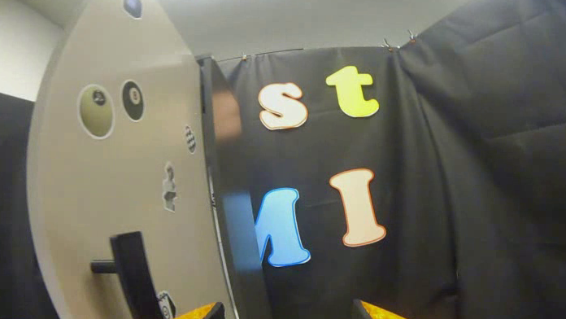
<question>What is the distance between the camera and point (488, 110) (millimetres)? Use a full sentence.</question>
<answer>From the lens, point (488, 110) is about 640 millimetres away.</answer>
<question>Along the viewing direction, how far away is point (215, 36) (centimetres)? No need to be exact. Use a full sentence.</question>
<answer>From where the picture was taken, point (215, 36) is about 146 centimetres away.</answer>
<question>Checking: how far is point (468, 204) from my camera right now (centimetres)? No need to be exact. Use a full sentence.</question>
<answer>From the viewpoint of this photo, point (468, 204) is 69 centimetres away.</answer>
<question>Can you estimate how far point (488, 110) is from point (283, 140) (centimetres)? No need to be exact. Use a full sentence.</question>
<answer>Between point (283, 140) and point (488, 110), the distance is 74 centimetres.</answer>
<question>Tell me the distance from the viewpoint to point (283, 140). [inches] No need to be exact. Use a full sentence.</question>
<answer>Measured from the camera, point (283, 140) is 38 inches away.</answer>
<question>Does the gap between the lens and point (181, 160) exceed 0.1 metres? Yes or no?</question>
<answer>Yes</answer>
